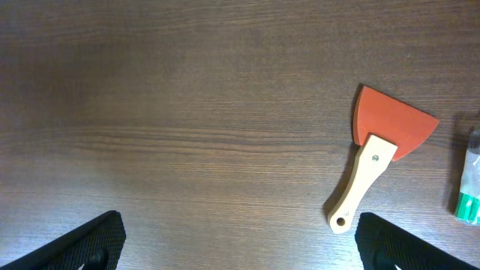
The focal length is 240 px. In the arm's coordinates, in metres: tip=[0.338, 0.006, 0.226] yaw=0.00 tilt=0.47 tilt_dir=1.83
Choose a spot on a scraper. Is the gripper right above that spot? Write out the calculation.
Scraper: at (394, 127)
Spot straight below the gripper: (261, 164)
Error right in the image: about 0.163 m
Error up in the image: about 0.049 m
Image right, in the arm's axes = (cos(yaw), sin(yaw)) = (cos(0.00), sin(0.00)) = (1.000, 0.000)
Image up, in the arm's axes = (-sin(yaw), cos(yaw)) = (0.000, 1.000)
Move = error right * image right + error up * image up = 0.163 * (1.000, 0.000) + 0.049 * (0.000, 1.000) = (0.163, 0.049) m
New position = tip + move = (0.338, 0.006) + (0.163, 0.049) = (0.501, 0.055) m
Distance to move = sqrt(0.163^2 + 0.049^2) = 0.170 m
Lined up (within 0.02 m)? 0.170 >= 0.02, so no
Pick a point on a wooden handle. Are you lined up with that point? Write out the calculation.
Wooden handle: at (377, 151)
Spot straight below the gripper: (261, 164)
Error right in the image: about 0.142 m
Error up in the image: about 0.020 m
Image right, in the arm's axes = (cos(yaw), sin(yaw)) = (cos(0.00), sin(0.00)) = (1.000, 0.000)
Image up, in the arm's axes = (-sin(yaw), cos(yaw)) = (0.000, 1.000)
Move = error right * image right + error up * image up = 0.142 * (1.000, 0.000) + 0.020 * (0.000, 1.000) = (0.142, 0.020) m
New position = tip + move = (0.338, 0.006) + (0.142, 0.020) = (0.480, 0.026) m
Distance to move = sqrt(0.142^2 + 0.020^2) = 0.143 m
Lined up (within 0.02 m)? 0.143 >= 0.02, so no
